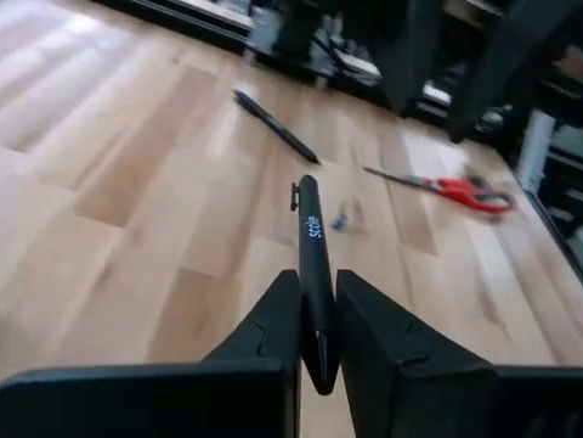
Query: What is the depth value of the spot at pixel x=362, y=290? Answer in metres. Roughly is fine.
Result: 0.09 metres
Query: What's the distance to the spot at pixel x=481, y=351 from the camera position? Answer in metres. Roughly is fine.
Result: 0.31 metres
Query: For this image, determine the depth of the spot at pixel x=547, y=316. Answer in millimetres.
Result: 364 millimetres
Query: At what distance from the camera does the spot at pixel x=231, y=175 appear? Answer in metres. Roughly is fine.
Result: 0.36 metres
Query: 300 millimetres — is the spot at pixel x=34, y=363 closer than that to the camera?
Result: Yes
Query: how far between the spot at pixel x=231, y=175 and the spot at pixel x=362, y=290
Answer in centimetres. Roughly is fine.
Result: 29 centimetres
